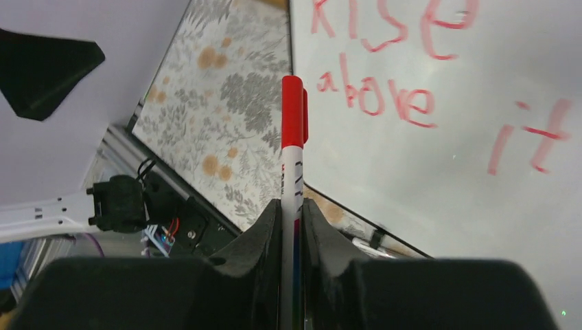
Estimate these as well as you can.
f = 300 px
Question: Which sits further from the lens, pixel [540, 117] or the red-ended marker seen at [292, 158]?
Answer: Pixel [540, 117].

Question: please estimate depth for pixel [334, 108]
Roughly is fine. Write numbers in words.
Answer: Twelve inches.

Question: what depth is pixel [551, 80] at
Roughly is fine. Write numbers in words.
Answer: Seven inches.

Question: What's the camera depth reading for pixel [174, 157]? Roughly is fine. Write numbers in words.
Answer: Twenty-four inches.

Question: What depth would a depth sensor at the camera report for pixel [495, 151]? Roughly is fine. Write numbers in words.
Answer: Nine inches.

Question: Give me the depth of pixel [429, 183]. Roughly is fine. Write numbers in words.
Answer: Eleven inches.

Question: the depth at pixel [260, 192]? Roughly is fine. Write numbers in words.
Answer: Nineteen inches.

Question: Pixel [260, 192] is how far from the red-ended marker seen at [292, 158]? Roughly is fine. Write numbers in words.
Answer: Fourteen inches.

